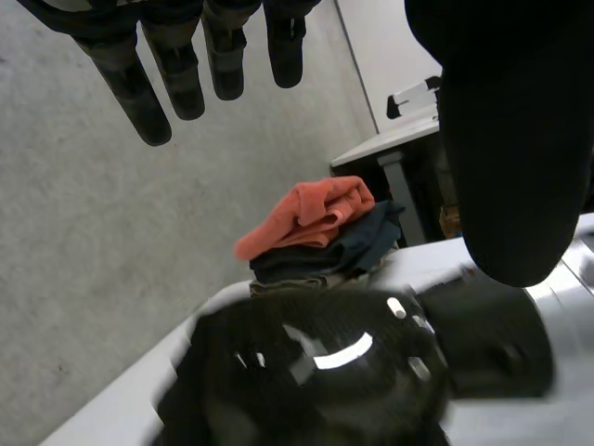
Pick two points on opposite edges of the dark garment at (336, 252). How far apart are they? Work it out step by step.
True size ≈ 24.8 cm
Opposite edges: (270, 282), (398, 225)
Apparent size = sqrt((398 - 270)^2 + (282 - 225)^2) = 140 px
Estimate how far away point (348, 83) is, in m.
2.366
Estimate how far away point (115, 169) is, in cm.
77.3
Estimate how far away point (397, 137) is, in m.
1.704
